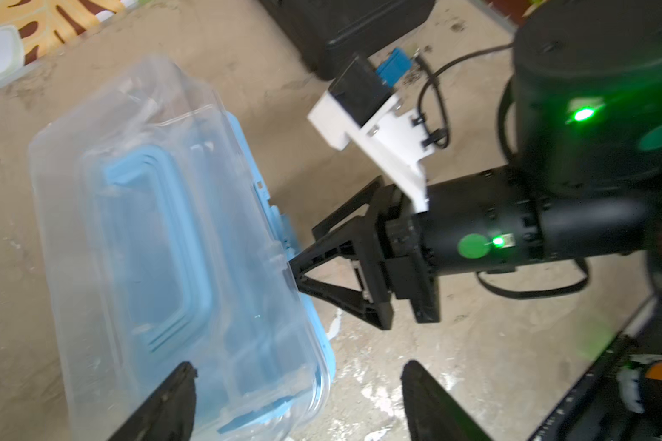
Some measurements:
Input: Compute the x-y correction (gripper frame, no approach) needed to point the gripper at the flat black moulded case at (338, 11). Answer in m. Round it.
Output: Right 0.04 m, up 0.14 m.
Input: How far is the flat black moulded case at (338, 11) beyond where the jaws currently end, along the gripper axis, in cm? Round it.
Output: 35 cm.
